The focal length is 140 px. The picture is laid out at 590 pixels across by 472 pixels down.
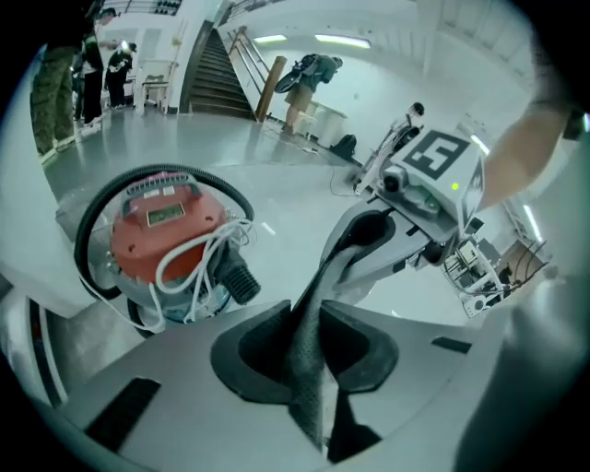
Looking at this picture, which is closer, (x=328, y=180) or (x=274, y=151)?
(x=274, y=151)

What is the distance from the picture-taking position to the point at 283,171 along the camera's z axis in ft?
3.124

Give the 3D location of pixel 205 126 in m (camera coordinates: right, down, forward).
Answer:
(-0.874, -1.035, 0.981)

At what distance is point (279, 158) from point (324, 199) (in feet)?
2.196

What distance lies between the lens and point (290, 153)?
118.0 cm

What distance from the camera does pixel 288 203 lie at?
1.109m

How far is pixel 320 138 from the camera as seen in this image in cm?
242.8

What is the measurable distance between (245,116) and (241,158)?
7.037 feet

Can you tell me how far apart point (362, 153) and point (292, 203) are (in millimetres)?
2276

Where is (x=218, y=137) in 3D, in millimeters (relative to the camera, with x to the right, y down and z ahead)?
(-612, -766, 877)

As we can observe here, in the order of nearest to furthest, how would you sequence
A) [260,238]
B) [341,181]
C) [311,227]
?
[260,238]
[311,227]
[341,181]

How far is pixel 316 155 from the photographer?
1.554 m

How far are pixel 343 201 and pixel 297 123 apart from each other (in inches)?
65.95

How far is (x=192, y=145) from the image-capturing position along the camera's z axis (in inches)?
26.13

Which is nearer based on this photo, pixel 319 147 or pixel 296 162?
pixel 296 162

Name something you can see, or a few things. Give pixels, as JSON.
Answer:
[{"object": "vacuum cleaner", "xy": [166, 230]}]

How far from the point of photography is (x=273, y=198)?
1.045m

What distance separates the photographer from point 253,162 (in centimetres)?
75.6
